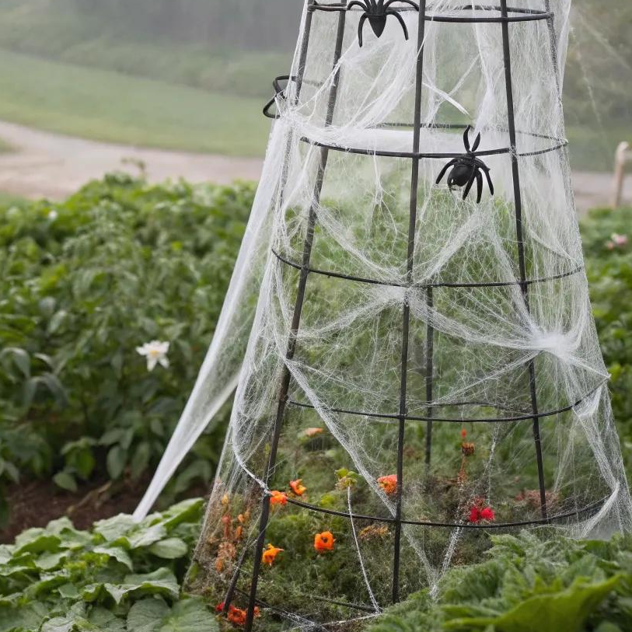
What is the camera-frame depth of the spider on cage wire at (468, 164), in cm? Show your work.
Edge pixels: (470, 126), (436, 184)
Actual size across the view ≈ 11.8 cm
Apparent size = √((470 - 436)² + (184 - 126)²) = 67 px
Focal length ≈ 1110 px
Depth = focal length × actual size / apparent size = 1110 × 11.8 / 67 = 195.5 cm
